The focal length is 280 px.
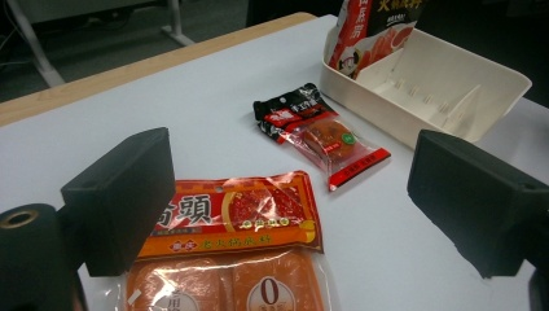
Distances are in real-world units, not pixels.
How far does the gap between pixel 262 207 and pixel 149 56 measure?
1689 millimetres

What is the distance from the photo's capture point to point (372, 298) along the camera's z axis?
0.232 meters

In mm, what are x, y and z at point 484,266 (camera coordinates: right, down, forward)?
(52, 27, 69)

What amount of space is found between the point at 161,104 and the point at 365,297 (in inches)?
12.70

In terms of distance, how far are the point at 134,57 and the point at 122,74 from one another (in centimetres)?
140.5

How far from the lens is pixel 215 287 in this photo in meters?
0.208

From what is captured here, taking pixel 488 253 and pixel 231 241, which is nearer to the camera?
pixel 488 253

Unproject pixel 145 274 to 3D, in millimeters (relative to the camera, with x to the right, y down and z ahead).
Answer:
(-97, 89, 210)

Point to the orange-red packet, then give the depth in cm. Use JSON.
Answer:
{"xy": [238, 214], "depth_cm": 26.3}

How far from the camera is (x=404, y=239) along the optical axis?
27.5 cm

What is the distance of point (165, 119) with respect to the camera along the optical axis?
0.350 metres

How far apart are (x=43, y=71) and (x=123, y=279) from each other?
165.4cm

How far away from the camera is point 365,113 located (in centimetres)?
38.4

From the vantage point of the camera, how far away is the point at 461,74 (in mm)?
395

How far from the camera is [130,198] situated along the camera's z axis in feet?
0.227

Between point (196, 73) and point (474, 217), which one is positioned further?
point (196, 73)

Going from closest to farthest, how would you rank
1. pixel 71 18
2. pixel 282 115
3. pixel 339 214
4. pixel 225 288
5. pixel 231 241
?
pixel 225 288, pixel 231 241, pixel 339 214, pixel 282 115, pixel 71 18

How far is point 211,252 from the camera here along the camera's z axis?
23.0cm
